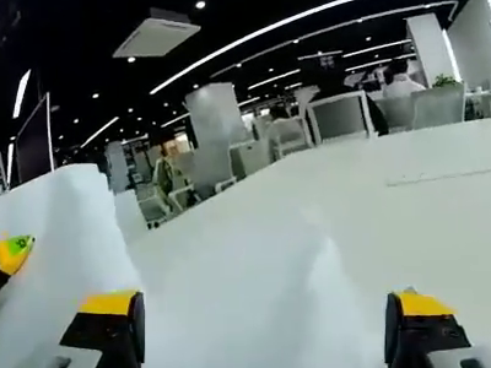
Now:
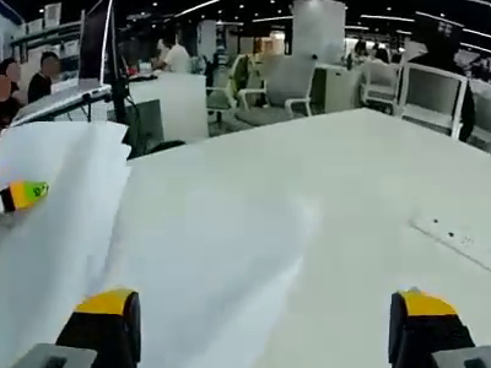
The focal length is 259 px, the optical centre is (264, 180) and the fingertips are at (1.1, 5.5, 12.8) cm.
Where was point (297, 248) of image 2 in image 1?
[318, 233]
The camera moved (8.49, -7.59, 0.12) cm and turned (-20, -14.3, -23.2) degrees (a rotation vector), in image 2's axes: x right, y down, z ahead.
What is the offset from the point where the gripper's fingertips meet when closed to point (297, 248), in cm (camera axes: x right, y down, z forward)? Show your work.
Same point in image 1: (318, 233)
Lens distortion: small
Without the rotation = (318, 233) rotated by (20, 14.3, 23.2) degrees = (378, 176)
Disparity in x = 378 - 297 = 81 px
Pixels from centre = 378 - 264 = 114 px
Depth = (focal length * move right - pixels from centre * move ahead) / disparity = (259 * 8.49 - 114 * 0.12) / 81 = (2198.91 - 13.68) / 81 = 2185.23 / 81 = 27.0 cm
Right of the camera ~ 3.6 cm
Down from the camera ~ 7.2 cm
From the fingertips = (right, down, depth) - fingertips = (3.6, 7.2, 27.0) - (1.1, 5.5, 12.8) = (2.5, 1.7, 14.2) cm
If I closed now, would that point be between the fingertips? no
